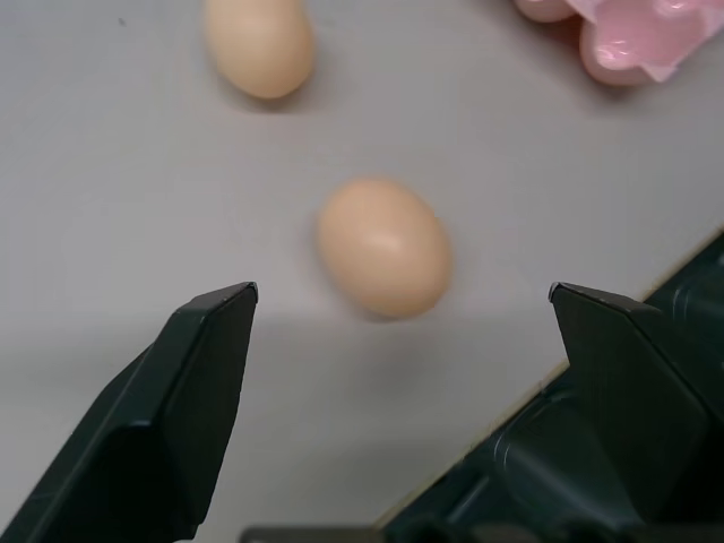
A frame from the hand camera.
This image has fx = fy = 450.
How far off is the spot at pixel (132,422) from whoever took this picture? About 5.8 cm
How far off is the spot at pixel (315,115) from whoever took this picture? About 17.8 cm
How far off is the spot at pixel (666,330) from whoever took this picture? About 7.1 cm
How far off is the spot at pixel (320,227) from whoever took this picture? About 14.5 cm
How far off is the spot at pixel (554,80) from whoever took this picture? About 20.2 cm
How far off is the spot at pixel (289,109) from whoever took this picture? About 17.7 cm
